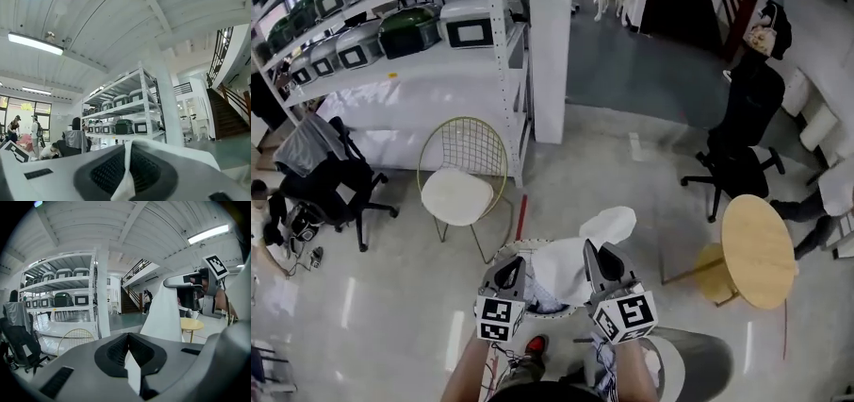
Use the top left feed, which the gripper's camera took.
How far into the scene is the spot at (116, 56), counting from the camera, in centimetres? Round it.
About 208 centimetres.
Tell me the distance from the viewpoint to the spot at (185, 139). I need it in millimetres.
Roughly 2704 millimetres.
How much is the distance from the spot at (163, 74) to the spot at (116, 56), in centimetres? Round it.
About 134 centimetres, straight-line.
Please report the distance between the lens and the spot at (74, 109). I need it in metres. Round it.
I'd estimate 4.55 metres.
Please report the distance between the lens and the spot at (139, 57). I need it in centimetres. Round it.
Looks like 184 centimetres.
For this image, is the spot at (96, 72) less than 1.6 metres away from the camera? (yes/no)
no
